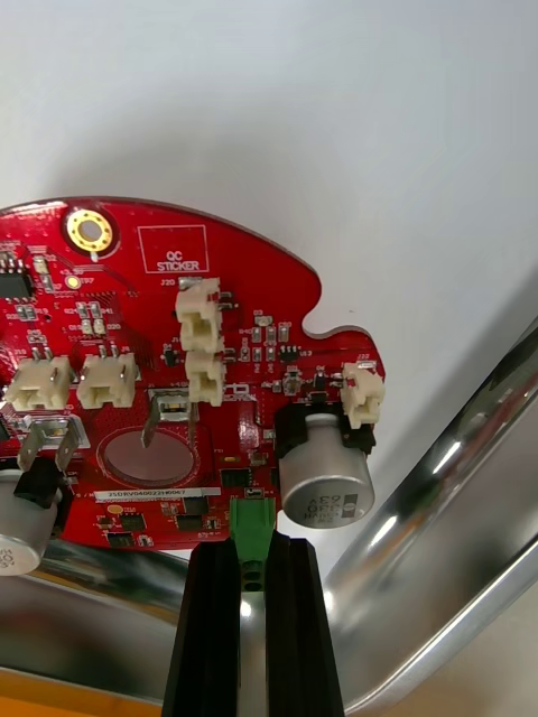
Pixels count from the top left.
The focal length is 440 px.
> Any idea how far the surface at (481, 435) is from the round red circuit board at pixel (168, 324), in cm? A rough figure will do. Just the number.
9
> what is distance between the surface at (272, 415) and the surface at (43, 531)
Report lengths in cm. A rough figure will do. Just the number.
6
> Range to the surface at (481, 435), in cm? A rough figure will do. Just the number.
12
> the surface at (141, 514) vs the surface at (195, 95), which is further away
surface at (141, 514)
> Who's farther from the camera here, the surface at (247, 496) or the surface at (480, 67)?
surface at (247, 496)
